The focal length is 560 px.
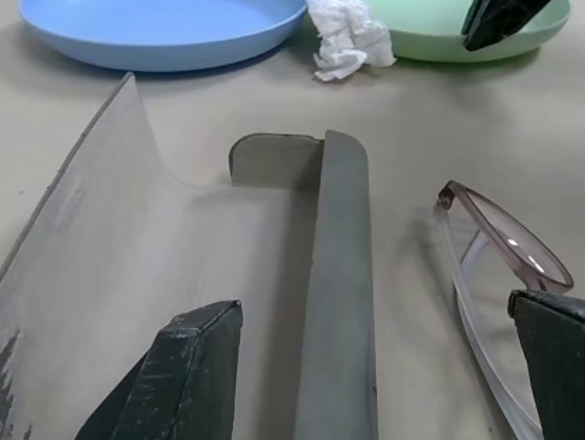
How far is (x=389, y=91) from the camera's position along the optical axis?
30.9 cm

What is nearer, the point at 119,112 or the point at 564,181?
the point at 119,112

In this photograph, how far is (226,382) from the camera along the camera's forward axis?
0.102 metres

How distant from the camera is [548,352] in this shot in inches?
3.55

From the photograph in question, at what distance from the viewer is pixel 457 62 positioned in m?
0.338

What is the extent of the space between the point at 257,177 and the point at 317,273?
83 mm

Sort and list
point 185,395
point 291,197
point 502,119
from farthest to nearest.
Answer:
point 502,119
point 291,197
point 185,395

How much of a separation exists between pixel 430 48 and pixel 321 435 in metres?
0.273

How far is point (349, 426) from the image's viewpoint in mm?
113

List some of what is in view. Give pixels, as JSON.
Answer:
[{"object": "glasses", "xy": [519, 239]}]

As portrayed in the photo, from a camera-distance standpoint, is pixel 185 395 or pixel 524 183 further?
pixel 524 183

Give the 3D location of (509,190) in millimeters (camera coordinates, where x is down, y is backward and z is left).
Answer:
(-13, -233, -92)

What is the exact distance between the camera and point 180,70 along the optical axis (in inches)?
12.58

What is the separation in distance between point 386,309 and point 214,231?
0.069 m

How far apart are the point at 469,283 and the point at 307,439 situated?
9.7 centimetres

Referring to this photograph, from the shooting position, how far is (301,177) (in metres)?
0.219

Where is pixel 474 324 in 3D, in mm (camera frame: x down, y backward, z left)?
(31, -163, -54)

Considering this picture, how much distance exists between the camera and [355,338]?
13.2 cm
